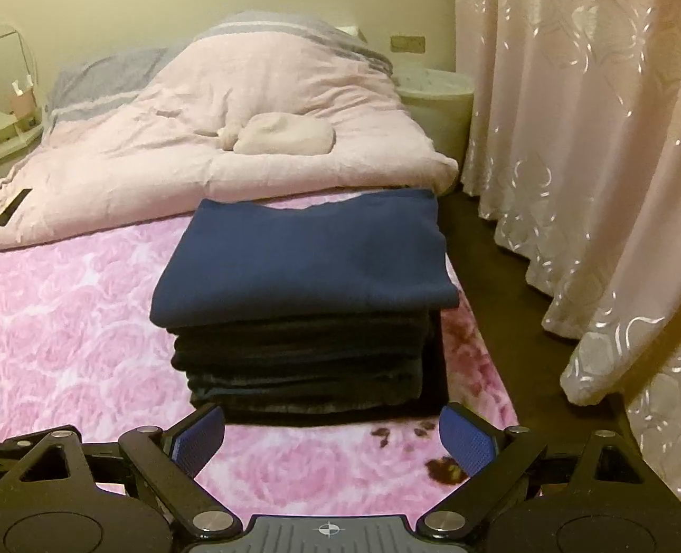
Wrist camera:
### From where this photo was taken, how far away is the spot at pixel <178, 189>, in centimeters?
The depth is 90.3 cm.

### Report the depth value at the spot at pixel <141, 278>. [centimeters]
About 79.0 cm from the camera.

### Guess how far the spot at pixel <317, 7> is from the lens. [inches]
Maybe 53.5 in.

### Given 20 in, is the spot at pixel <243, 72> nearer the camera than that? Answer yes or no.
No.

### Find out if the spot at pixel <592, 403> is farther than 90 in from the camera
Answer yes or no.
No.

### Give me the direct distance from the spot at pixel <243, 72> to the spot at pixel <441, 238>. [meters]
My estimate is 0.839 m.

